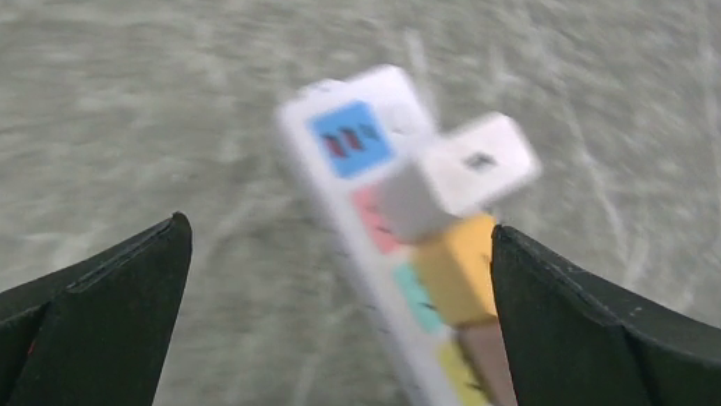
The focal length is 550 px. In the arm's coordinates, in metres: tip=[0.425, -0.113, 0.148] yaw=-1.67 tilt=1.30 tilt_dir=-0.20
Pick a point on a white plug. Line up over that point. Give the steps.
White plug: pixel (438, 193)
Spot straight below the gripper: (254, 306)
Error right in the image: about 0.059 m
Error up in the image: about 0.038 m
Image right, in the arm's axes = (cos(yaw), sin(yaw)) = (cos(-1.67), sin(-1.67)) = (-0.099, -0.995)
Image up, in the arm's axes = (-sin(yaw), cos(yaw)) = (0.995, -0.099)
Move = error right * image right + error up * image up = 0.059 * (-0.099, -0.995) + 0.038 * (0.995, -0.099) = (0.032, -0.062) m
New position = tip + move = (0.425, -0.113) + (0.032, -0.062) = (0.457, -0.175) m
Distance to move = sqrt(0.032^2 + (-0.062)^2) = 0.070 m
Lined up to begin with (within 0.02 m)? 0.070 >= 0.02, so no
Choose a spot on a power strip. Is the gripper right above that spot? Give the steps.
Power strip: pixel (388, 92)
Spot straight below the gripper: (254, 306)
Error right in the image: about 0.055 m
Error up in the image: about 0.111 m
Image right, in the arm's axes = (cos(yaw), sin(yaw)) = (cos(-1.67), sin(-1.67)) = (-0.099, -0.995)
Image up, in the arm's axes = (-sin(yaw), cos(yaw)) = (0.995, -0.099)
Move = error right * image right + error up * image up = 0.055 * (-0.099, -0.995) + 0.111 * (0.995, -0.099) = (0.105, -0.066) m
New position = tip + move = (0.425, -0.113) + (0.105, -0.066) = (0.530, -0.179) m
Distance to move = sqrt(0.105^2 + (-0.066)^2) = 0.124 m
Lined up (within 0.02 m)? 0.124 >= 0.02, so no
